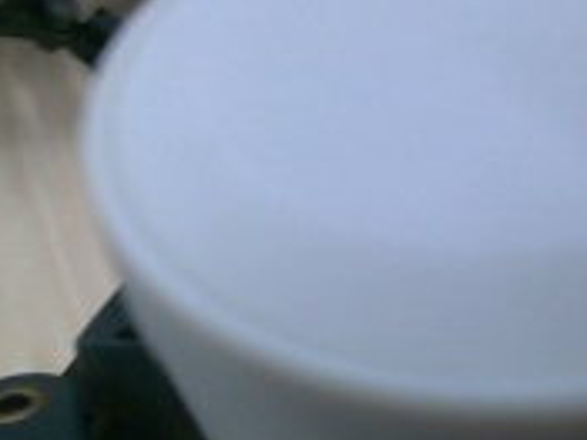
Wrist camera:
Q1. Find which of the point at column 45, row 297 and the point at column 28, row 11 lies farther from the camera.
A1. the point at column 28, row 11

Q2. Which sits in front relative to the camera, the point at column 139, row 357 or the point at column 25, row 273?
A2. the point at column 139, row 357

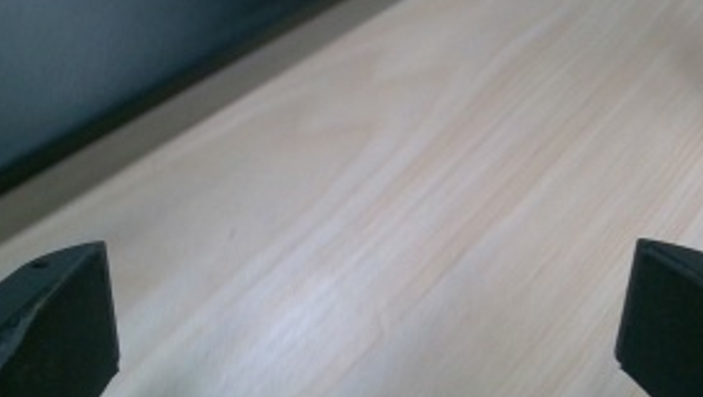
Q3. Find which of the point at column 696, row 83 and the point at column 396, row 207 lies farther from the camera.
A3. the point at column 696, row 83

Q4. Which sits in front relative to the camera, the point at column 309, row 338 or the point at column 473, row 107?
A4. the point at column 309, row 338

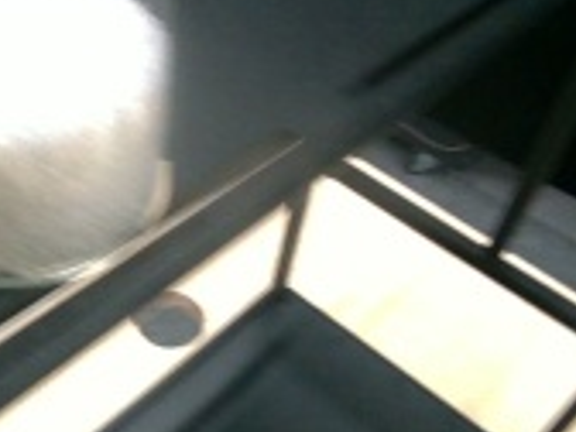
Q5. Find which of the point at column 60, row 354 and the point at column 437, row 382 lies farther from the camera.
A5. the point at column 437, row 382

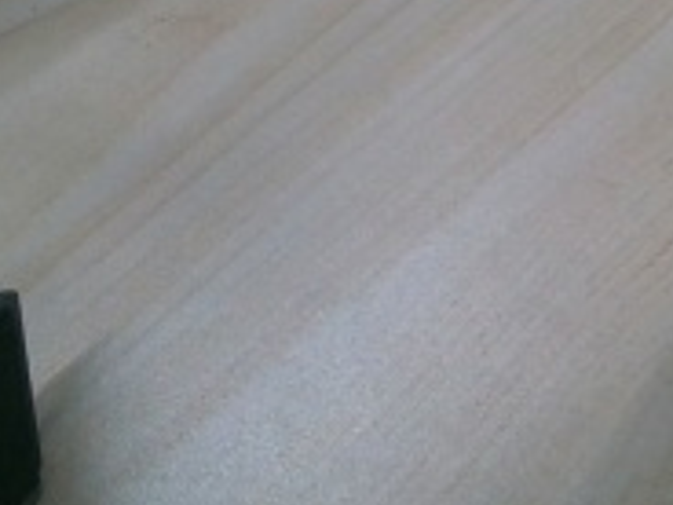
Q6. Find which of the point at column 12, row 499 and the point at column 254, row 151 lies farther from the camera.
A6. the point at column 254, row 151

